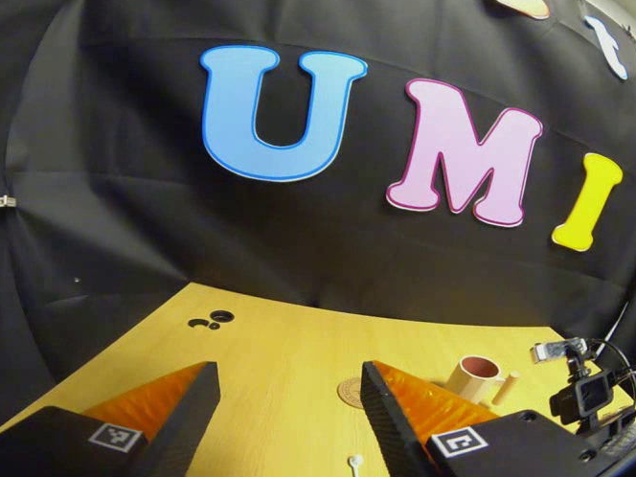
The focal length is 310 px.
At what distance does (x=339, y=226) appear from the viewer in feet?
2.155

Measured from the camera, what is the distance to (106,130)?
1.783 feet

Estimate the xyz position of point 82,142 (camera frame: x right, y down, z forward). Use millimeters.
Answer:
(-543, -253, 524)

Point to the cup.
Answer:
[475,375]

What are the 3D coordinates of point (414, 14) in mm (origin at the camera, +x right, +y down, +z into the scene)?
(229, -563, 485)

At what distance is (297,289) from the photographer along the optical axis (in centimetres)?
72.8

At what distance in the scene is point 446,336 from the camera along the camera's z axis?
0.688 meters

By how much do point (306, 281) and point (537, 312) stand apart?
71.4 centimetres

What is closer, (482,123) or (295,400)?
(295,400)

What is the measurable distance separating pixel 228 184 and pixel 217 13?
1.502 feet

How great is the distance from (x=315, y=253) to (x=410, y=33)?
0.610 m

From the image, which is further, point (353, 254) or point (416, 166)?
point (353, 254)

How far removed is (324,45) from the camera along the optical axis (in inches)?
20.24

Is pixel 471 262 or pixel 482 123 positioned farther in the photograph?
pixel 471 262

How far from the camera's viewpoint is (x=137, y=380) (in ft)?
1.167

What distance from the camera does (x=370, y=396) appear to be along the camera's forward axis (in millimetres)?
128

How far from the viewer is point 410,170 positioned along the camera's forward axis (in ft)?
1.989

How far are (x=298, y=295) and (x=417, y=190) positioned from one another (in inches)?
15.45

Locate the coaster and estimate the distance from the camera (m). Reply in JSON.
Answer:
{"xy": [351, 392], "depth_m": 0.456}
